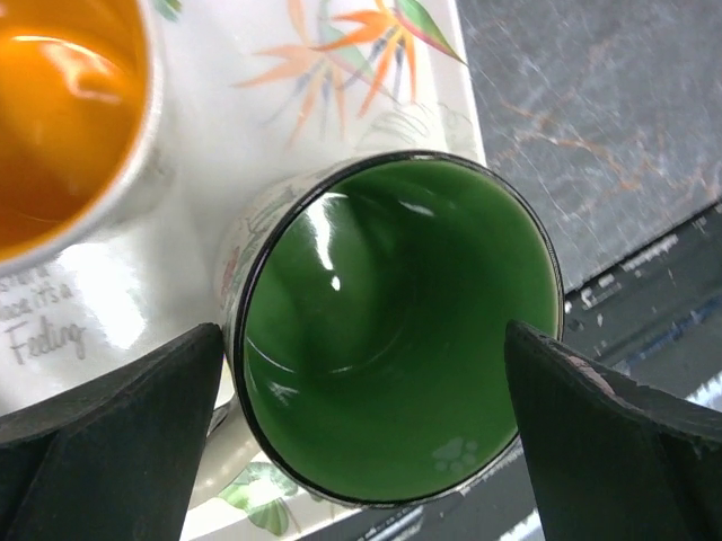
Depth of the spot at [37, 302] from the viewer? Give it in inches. 7.9 inches
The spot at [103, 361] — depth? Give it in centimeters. 21.2 centimeters
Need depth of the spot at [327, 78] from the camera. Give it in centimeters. 22.7 centimeters
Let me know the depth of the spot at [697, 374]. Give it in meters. 0.333 meters
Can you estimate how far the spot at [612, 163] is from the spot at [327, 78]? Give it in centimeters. 18.0 centimeters
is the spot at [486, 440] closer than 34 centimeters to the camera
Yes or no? yes
